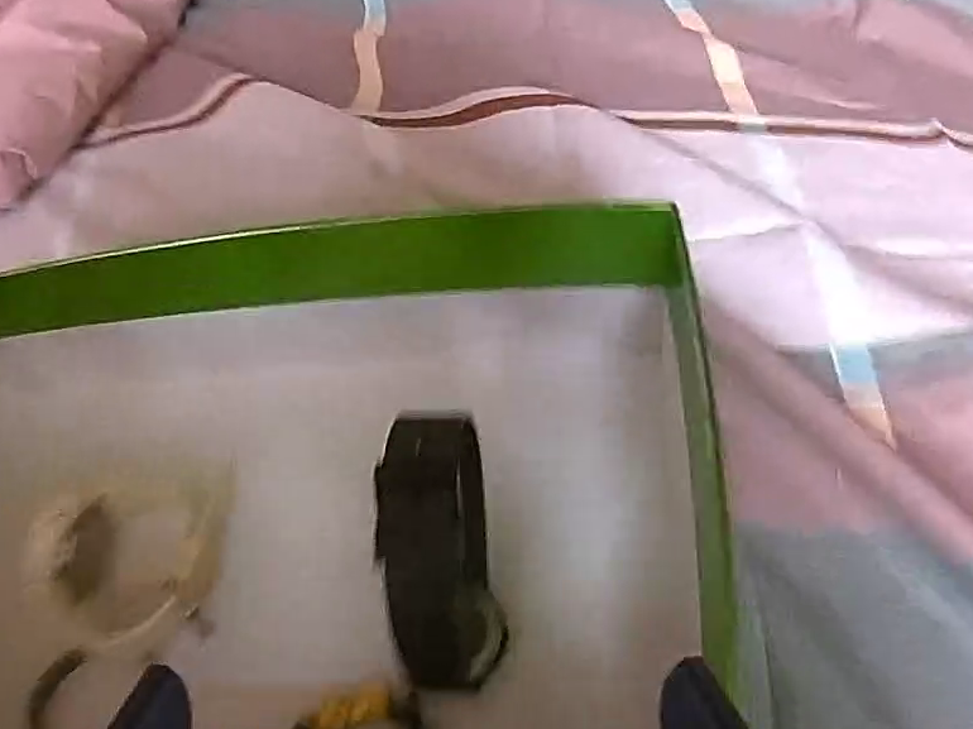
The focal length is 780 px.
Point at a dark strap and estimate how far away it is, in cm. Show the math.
Pixel: (451, 633)
Edges: (413, 414), (456, 689)
Size in the image = √((456 - 413)² + (689 - 414)²) = 278 px
True size ≈ 7.7 cm
Depth = focal length × true size / size in the image = 780 × 7.7 / 278 = 21.6 cm
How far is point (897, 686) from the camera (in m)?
0.194
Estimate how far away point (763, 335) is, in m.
0.265
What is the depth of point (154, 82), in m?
0.459
